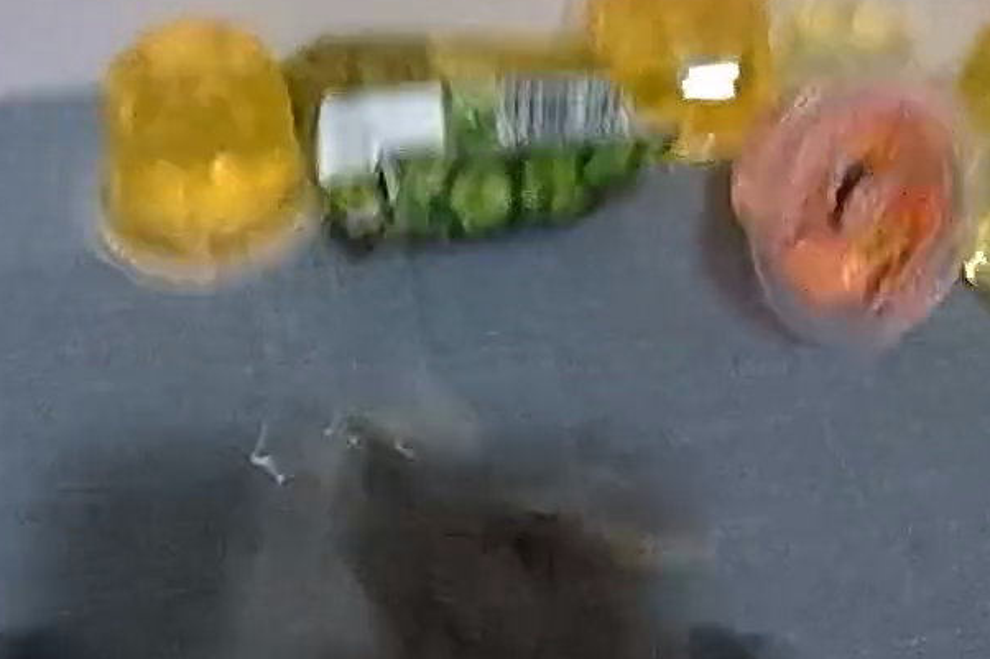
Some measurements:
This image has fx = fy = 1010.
Tell me if the green snack packet at <431, 140> would slide into a 3 inches opening without touching the sides.
Yes.

Need depth of the green snack packet at <431, 140> from the camera. Give it in inches.
6.3 inches.

